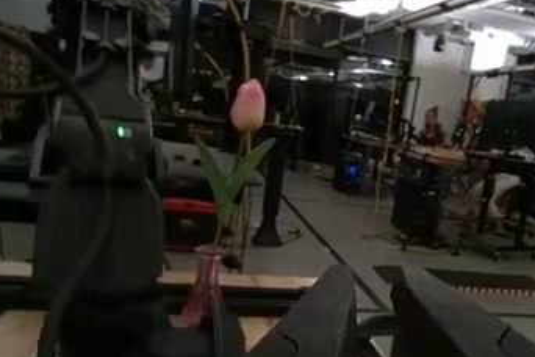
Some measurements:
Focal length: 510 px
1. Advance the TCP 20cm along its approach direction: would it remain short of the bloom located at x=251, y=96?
Yep.
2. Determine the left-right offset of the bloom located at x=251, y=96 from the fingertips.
Left by 8.5cm.
